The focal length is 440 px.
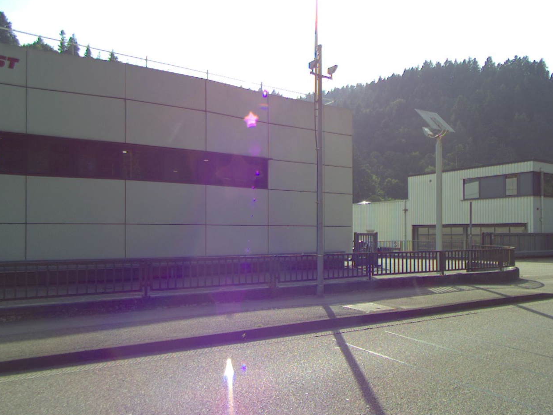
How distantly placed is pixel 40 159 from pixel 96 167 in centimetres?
172

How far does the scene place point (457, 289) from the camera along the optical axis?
9543 mm

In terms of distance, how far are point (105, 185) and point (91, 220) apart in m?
1.21

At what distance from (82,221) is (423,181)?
29.8 metres

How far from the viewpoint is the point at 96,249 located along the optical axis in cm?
1412

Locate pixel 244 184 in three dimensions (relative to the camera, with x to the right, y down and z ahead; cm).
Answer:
(-131, -89, 1762)

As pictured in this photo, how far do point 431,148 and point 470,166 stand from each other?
74.6 feet

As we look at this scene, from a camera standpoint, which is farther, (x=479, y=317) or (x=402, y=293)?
(x=402, y=293)

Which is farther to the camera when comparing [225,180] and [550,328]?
[225,180]

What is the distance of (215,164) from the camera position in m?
17.2

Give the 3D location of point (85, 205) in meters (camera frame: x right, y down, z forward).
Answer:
(-6.29, -0.07, 14.01)

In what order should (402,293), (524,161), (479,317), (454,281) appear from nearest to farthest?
1. (479,317)
2. (402,293)
3. (454,281)
4. (524,161)

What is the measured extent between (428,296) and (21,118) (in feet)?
41.2

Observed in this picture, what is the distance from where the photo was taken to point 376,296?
8486 millimetres

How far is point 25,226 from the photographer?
13.2 metres

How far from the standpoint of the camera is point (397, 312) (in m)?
7.39

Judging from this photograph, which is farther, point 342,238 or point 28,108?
point 342,238

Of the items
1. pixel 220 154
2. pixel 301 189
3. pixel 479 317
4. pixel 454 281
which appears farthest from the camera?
pixel 301 189

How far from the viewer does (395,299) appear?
8.24m

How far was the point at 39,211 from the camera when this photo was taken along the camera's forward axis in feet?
43.9

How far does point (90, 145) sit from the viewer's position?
47.7 feet

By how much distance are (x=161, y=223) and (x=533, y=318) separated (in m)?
11.6

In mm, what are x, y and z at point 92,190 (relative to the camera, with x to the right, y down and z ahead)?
(-6093, -533, 14128)
